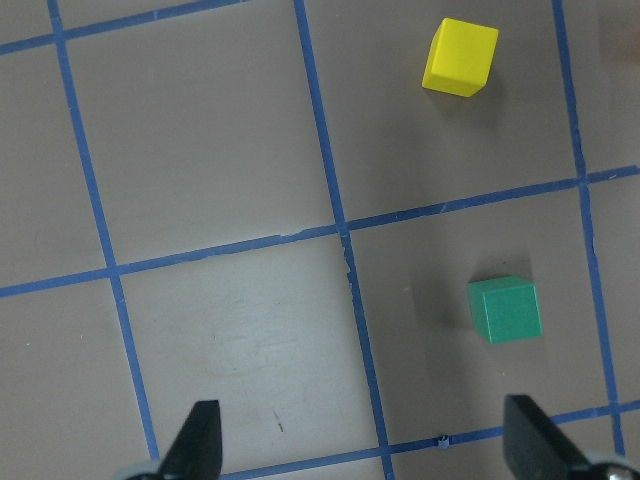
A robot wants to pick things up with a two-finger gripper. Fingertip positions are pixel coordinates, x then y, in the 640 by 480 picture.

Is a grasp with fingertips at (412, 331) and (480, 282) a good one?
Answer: No

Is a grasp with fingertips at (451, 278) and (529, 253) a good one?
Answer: No

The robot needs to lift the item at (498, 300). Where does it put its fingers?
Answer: [[466, 331], [534, 281]]

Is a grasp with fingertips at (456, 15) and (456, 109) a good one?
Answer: Yes

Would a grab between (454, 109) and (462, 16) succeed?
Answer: Yes

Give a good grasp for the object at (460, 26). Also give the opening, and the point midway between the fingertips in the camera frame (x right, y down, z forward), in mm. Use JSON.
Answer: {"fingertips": [[417, 54], [493, 70]], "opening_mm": 72, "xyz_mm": [122, -166, 428]}

